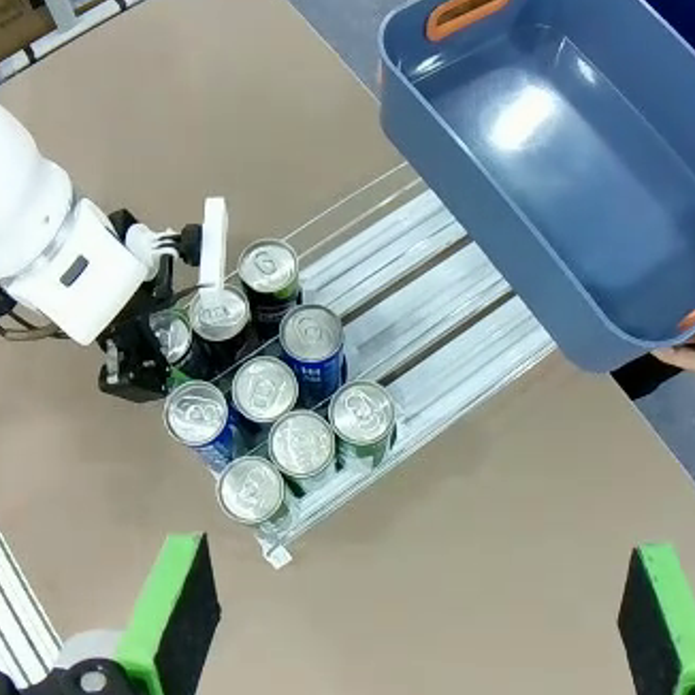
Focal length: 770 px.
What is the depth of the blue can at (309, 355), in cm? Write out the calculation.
Actual size ~ 4.4 cm
Opposite edges: (289, 362), (342, 345)
Apparent size = sqrt((342 - 289)**2 + (362 - 345)**2) = 56 px
Distance = focal length * actual size / apparent size = 770 * 4.4 / 56 = 60.5 cm
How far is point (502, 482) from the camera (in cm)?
72.2
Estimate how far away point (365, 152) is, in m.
0.834
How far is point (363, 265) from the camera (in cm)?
78.2
